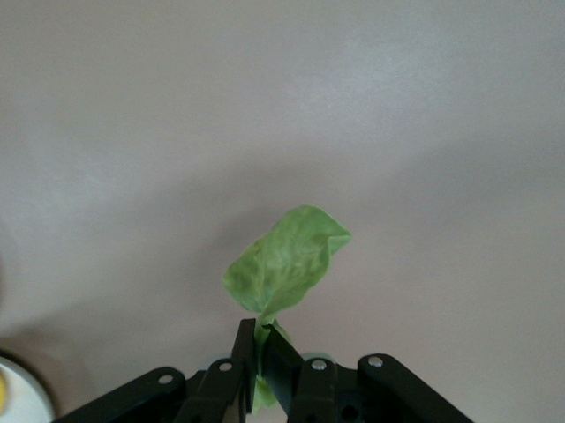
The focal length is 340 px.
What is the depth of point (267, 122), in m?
0.35
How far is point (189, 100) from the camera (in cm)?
34.7
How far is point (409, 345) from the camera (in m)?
0.40
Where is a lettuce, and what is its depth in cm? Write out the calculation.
Position in the image: (274, 273)
Endpoints: (241, 256), (304, 295)
Size in pixels = sqrt((304 - 241)**2 + (295 - 256)**2) = 74 px
True size ~ 4.0 cm
Distance = focal length * true size / size in pixels = 340 * 4.0 / 74 = 18.4 cm
